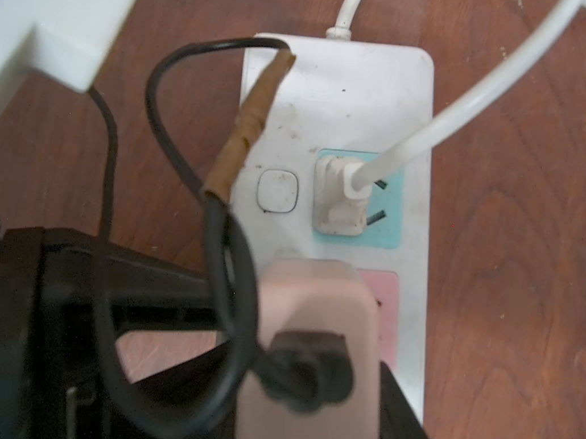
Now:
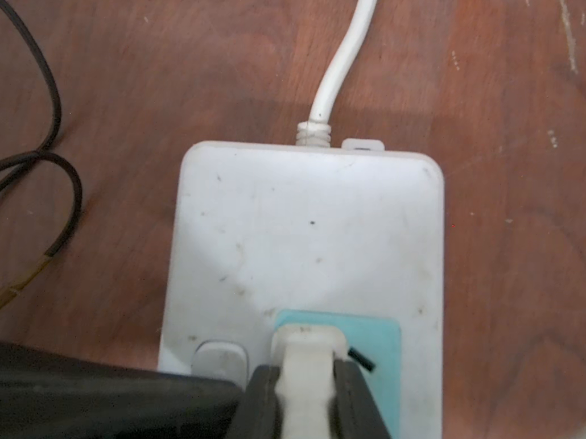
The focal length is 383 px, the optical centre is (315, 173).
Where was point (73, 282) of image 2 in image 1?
[142, 147]
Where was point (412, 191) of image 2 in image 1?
[413, 71]
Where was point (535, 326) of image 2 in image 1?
[487, 181]
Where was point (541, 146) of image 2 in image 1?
[495, 58]
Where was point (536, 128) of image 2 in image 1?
[493, 45]
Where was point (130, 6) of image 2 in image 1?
out of view
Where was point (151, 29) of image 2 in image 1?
out of view
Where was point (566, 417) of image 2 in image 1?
[505, 240]
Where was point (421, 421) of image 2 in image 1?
[416, 210]
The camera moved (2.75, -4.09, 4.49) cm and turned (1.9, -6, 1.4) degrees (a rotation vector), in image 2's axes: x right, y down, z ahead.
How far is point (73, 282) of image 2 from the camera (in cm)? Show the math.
Same point in image 1: (142, 147)
Lens distortion: small, but non-square pixels can throw off triangulation
Estimated depth ≈ 14.1 cm
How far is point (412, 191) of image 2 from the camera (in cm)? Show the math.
Same point in image 1: (413, 71)
Lens distortion: small, but non-square pixels can throw off triangulation
Estimated depth ≈ 10.2 cm
